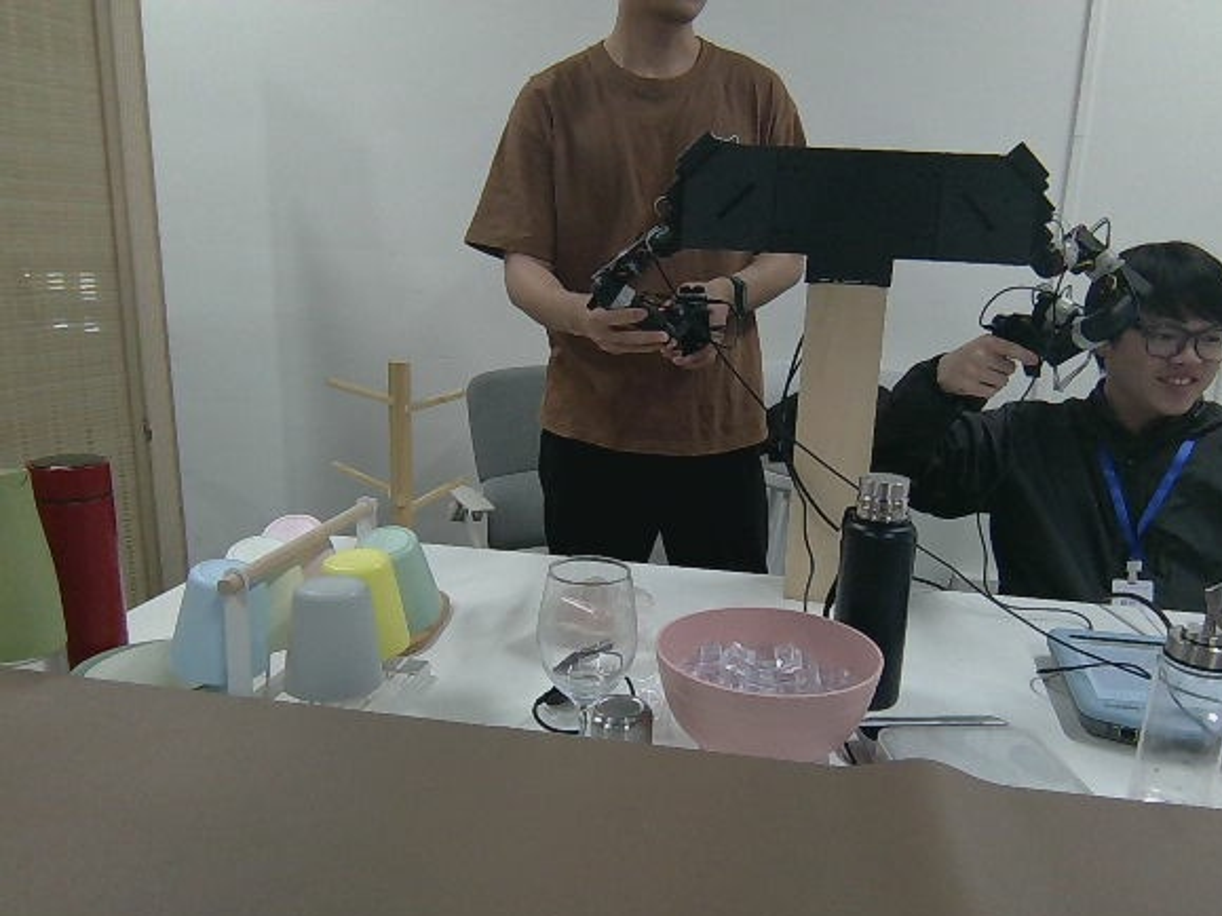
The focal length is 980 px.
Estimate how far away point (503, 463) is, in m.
2.308
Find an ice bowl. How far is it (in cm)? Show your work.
Pixel: (809, 722)
Edge pixels: (660, 668), (873, 695)
Span in pixels = sqrt((873 - 660)^2 + (695 - 668)^2) = 215 px
Actual span: about 17.5 cm
Depth = focal length * actual span / span in pixels = 980 * 17.5 / 215 = 79.8 cm
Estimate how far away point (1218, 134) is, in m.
2.305
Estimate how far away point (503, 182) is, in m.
1.542
